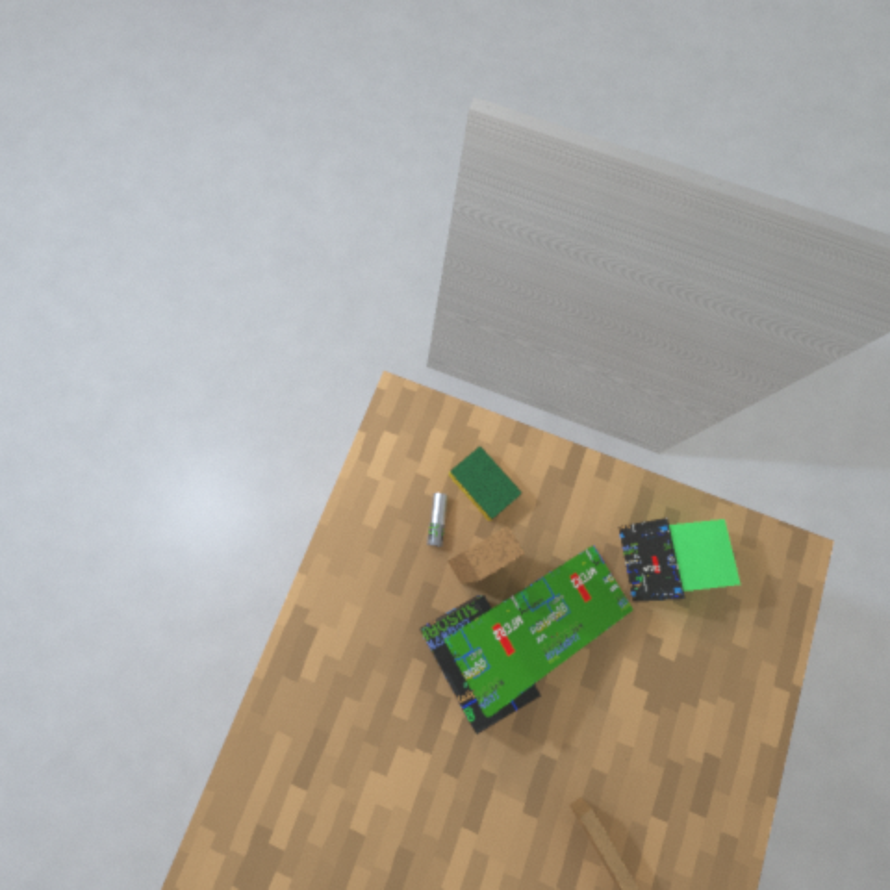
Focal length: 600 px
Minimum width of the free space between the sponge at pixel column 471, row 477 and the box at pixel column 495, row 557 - 0.03 m
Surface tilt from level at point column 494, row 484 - 0 degrees
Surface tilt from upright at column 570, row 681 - 90 degrees
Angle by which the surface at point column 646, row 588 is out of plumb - 29 degrees
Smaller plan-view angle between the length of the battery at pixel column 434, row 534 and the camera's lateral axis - 84 degrees
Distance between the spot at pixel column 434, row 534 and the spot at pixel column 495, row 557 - 0.18 m
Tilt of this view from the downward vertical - 15 degrees
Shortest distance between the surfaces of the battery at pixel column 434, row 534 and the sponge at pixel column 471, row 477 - 0.02 m
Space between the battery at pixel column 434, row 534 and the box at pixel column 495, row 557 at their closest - 0.02 m
